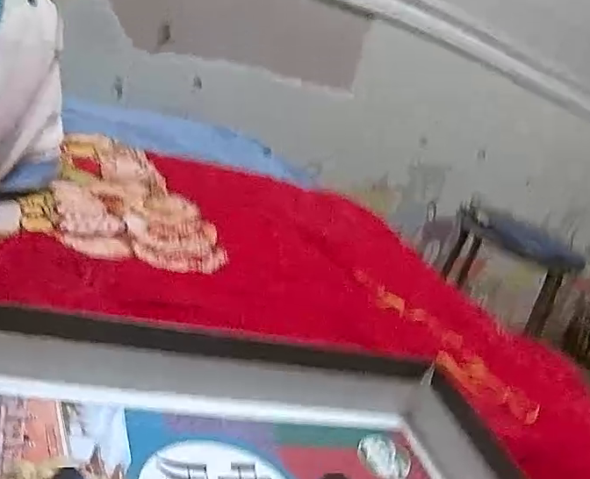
Kindly provide the distance between the point at (437, 177) and the point at (197, 277). Measure in millimetres.

~1240 millimetres

How far does the point at (467, 118) lie from the point of view of this shot, in millimetres?

~1578 millimetres

distance from camera to the point at (303, 260), in millimetres?

~561 millimetres

Looking at this photo, is the point at (68, 448) farther from the camera than the point at (197, 277)? (Y/N)

N

What's the camera depth reading for the point at (350, 37), in millimetres?

~1320 millimetres

Which is at a greater distance from the camera, the point at (28, 25) or the point at (437, 177)?

The point at (437, 177)

